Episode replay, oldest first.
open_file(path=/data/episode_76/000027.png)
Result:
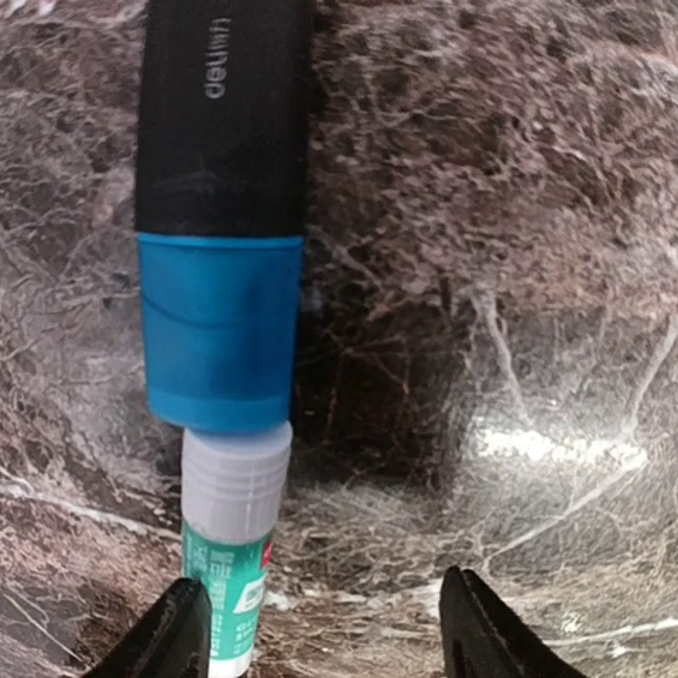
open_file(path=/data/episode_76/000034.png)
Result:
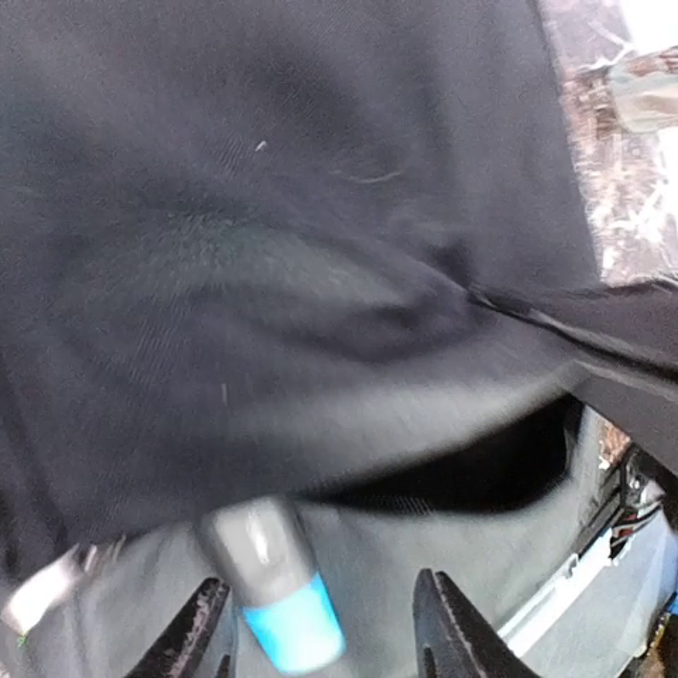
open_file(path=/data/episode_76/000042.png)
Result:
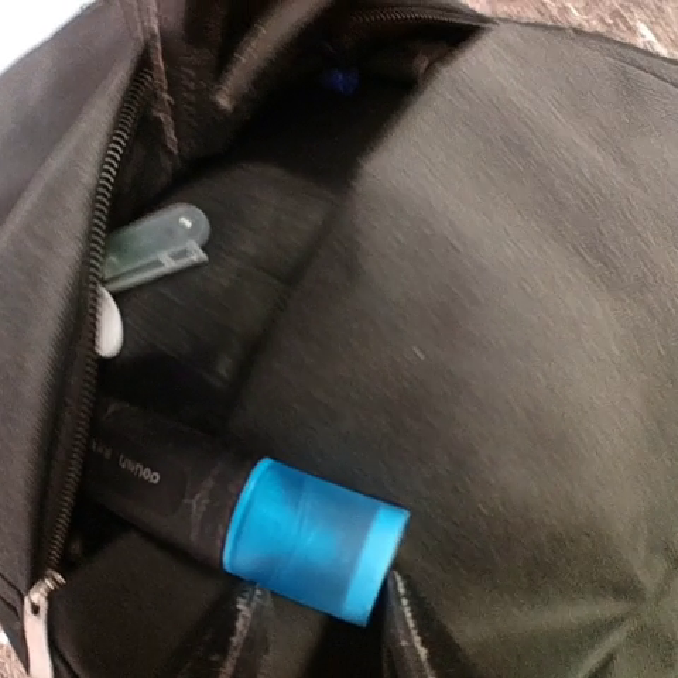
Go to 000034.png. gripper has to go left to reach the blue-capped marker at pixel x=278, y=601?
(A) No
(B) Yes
(B)
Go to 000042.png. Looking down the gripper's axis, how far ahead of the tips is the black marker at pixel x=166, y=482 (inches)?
0.3 inches.
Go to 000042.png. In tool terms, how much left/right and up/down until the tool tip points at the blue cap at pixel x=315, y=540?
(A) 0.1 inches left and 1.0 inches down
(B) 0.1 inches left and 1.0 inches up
(B)
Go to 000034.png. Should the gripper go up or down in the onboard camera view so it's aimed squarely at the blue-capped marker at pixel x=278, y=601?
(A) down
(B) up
(A)
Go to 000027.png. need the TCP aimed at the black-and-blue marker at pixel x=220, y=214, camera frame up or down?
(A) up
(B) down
(A)
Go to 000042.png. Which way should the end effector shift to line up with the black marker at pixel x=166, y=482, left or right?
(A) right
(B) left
(B)
